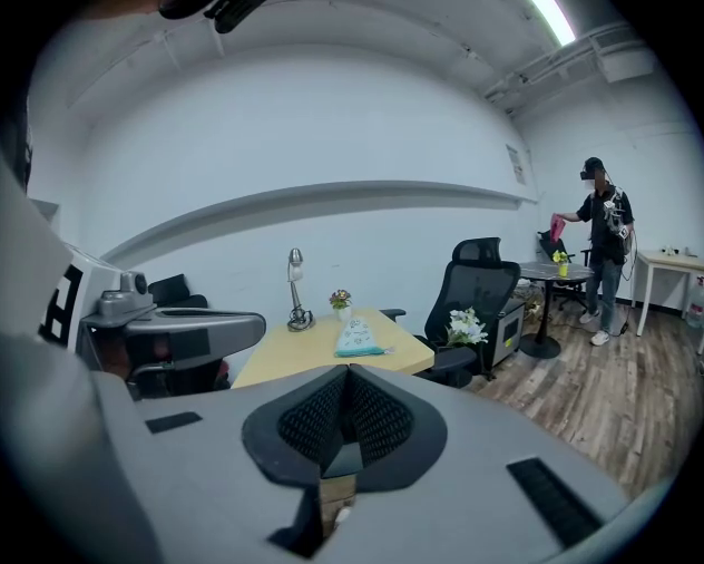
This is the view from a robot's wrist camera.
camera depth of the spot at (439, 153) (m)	1.081
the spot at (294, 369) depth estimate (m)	0.471
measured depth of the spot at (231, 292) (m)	0.950
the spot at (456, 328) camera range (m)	0.698
